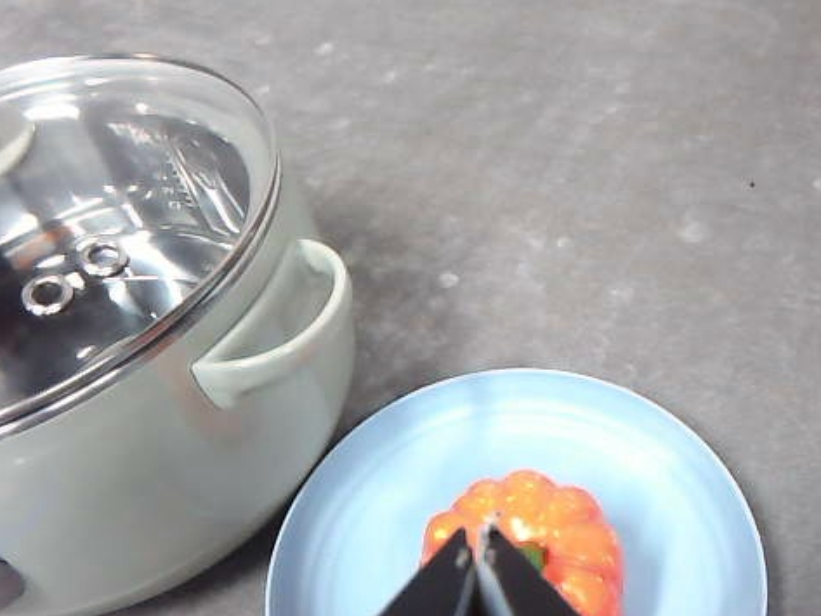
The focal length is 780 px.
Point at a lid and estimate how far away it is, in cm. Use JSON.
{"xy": [73, 228], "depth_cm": 40.8}
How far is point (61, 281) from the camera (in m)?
0.415
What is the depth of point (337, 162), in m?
0.548
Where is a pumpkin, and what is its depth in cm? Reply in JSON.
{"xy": [556, 542], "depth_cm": 28.5}
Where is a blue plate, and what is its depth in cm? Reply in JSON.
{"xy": [674, 502], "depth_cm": 34.7}
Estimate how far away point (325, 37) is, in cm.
66.6
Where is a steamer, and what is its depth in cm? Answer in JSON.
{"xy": [134, 471], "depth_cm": 27.7}
